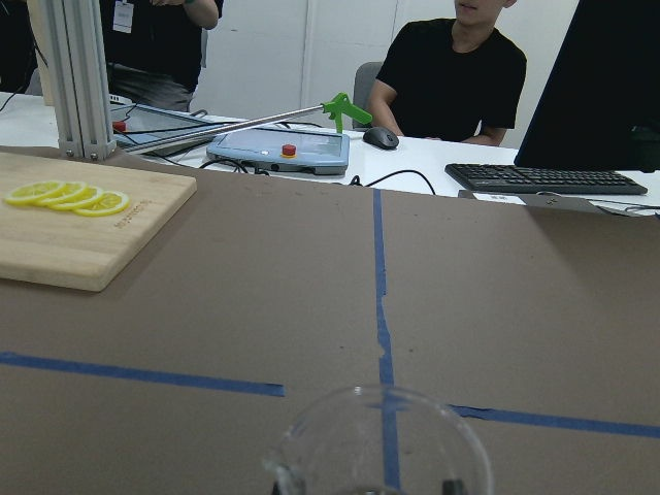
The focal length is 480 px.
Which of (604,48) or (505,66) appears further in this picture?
(505,66)

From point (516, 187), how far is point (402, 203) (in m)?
0.479

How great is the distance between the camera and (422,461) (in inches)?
11.05

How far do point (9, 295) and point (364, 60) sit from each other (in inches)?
89.17

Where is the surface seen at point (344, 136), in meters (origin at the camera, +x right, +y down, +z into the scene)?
(0.033, -0.263, 1.146)

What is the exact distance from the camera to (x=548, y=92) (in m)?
0.648

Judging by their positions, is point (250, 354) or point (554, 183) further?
point (554, 183)

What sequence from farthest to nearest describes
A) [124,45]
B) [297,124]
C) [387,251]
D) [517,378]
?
[124,45], [297,124], [387,251], [517,378]

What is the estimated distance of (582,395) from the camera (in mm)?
351

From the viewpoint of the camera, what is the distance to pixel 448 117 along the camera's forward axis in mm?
1596

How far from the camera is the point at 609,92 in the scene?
2.209 feet

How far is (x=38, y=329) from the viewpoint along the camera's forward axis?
0.354m

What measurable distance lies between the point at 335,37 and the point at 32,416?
2356 millimetres

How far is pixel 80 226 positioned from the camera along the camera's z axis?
46.0 cm

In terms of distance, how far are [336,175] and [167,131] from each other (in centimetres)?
38.9

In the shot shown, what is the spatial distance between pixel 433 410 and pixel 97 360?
0.769 feet

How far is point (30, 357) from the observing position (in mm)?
328

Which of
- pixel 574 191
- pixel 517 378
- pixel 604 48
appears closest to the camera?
pixel 517 378

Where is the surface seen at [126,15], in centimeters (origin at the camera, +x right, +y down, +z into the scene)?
(-63.1, -70.9, 146.6)

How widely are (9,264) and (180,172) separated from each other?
0.927 feet

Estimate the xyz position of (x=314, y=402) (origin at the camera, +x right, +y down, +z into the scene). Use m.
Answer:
(-0.011, 0.105, 0.318)

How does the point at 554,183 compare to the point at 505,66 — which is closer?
the point at 554,183

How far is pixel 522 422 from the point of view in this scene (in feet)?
1.056
